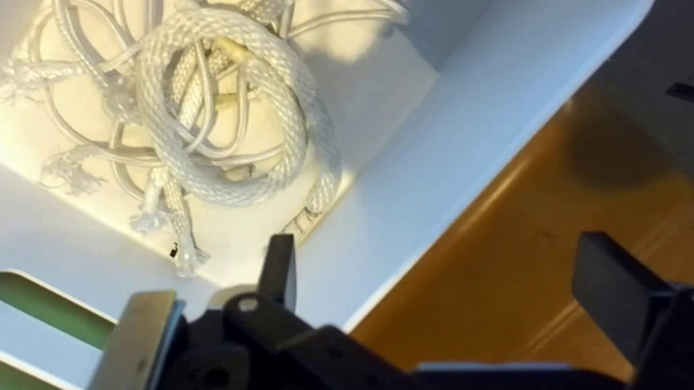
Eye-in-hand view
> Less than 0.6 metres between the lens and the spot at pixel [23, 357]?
Yep.
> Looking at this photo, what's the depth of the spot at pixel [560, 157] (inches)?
17.9
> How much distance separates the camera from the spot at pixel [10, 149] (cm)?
41.1
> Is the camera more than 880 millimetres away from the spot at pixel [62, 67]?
Nope.
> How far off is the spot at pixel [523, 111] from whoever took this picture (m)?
0.271
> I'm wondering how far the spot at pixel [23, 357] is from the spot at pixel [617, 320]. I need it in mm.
327
